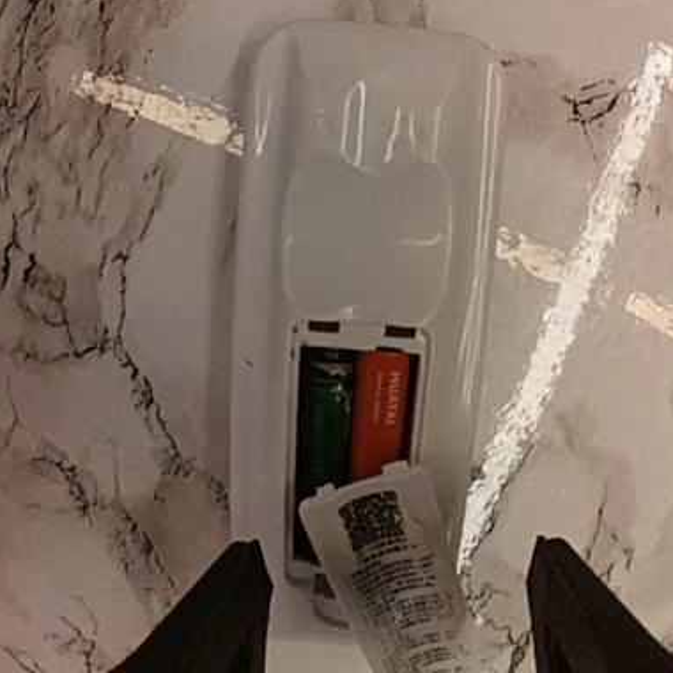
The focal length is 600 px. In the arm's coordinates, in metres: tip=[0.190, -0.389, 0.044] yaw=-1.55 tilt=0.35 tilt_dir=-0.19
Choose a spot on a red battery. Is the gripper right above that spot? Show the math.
Red battery: pixel (383, 371)
Going straight down, the gripper lands at: (393, 538)
Offset right in the picture ≈ 0.000 m
Offset up in the picture ≈ 0.032 m
Picture right, in the arm's axes = (cos(yaw), sin(yaw)) = (cos(-1.55), sin(-1.55)) = (0.021, -1.000)
Picture up, in the arm's axes = (-sin(yaw), cos(yaw)) = (1.000, 0.021)
Move = offset right × picture right + offset up × picture up = 0.000 × (0.021, -1.000) + 0.032 × (1.000, 0.021) = (0.032, 0.001) m
New position = tip + move = (0.190, -0.389) + (0.032, 0.001) = (0.222, -0.388) m
Distance to move = √(0.032² + 0.001²) = 0.032 m
Lined up (within 0.02 m)? 0.032 ≥ 0.02, so no
